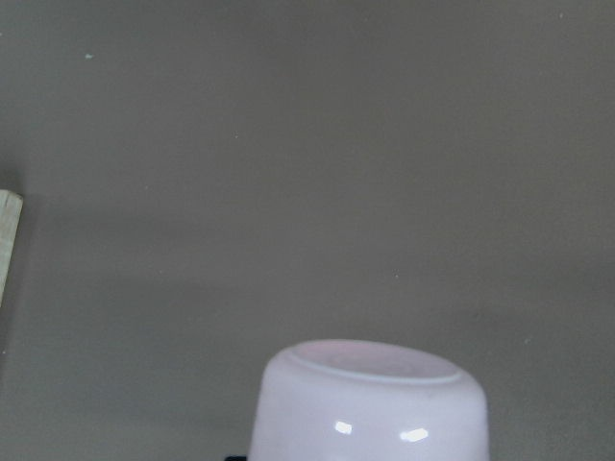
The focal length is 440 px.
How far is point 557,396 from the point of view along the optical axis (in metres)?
0.286

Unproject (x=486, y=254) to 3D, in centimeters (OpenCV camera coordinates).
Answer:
(12.5, 1.8, 31.1)

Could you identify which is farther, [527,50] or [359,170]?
[527,50]

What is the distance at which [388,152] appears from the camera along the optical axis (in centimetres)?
33.3

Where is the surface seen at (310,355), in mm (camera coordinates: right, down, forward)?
(0, 30, 106)

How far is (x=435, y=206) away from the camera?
32.2 centimetres

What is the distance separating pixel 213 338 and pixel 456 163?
21.5 cm

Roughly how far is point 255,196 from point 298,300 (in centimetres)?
8.3

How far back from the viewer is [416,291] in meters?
0.306

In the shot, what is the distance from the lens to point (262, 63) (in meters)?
0.356

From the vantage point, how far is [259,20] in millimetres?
367

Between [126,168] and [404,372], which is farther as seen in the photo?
[126,168]

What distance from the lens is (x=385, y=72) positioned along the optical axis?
351mm

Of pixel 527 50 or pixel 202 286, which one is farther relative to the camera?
pixel 527 50

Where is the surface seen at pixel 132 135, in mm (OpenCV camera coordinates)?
(-136, -72, 343)

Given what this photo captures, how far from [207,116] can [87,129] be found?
93 millimetres

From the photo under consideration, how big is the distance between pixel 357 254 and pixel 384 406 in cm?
22.6

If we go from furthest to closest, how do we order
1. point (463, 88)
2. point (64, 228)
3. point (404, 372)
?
1. point (463, 88)
2. point (64, 228)
3. point (404, 372)

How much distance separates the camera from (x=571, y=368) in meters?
0.291

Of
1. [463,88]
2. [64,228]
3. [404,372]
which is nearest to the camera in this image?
[404,372]

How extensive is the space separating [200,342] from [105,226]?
11.1cm

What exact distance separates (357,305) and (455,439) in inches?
8.40

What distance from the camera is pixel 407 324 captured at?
0.300 meters
